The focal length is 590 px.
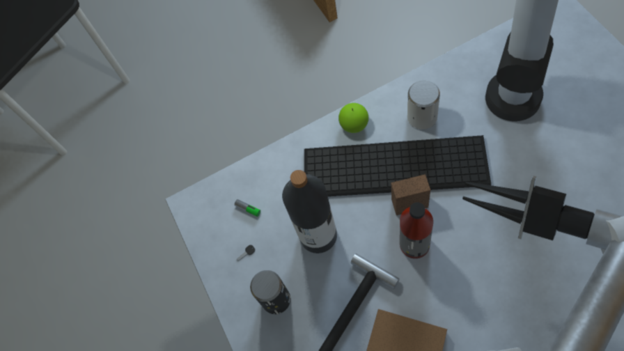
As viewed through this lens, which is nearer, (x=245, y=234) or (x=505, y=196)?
(x=505, y=196)

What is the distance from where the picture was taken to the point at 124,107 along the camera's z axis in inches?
92.75

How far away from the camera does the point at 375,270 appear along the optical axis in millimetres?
1289

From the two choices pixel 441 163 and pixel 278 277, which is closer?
pixel 278 277

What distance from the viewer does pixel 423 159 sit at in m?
1.401

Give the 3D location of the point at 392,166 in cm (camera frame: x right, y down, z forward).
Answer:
(19.1, -2.1, 140.4)

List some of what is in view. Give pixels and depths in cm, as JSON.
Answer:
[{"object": "battery", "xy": [247, 207], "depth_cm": 140.5}, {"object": "bottle", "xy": [416, 230], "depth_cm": 118.1}, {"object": "can", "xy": [270, 292], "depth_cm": 120.0}]

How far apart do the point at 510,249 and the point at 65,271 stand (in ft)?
5.011

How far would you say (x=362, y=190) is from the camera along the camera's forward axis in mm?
1390

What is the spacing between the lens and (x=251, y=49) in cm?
240.2

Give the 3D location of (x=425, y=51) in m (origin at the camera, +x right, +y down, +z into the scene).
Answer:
(0.440, -0.477, 2.285)

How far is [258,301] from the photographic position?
47.62 inches

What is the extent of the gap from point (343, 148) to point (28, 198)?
139.7 centimetres

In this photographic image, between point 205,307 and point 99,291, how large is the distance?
385mm

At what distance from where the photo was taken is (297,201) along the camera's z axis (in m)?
1.127

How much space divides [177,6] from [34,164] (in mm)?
888

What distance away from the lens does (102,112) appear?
7.740ft

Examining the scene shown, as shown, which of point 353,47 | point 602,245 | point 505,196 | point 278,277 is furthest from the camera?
point 353,47
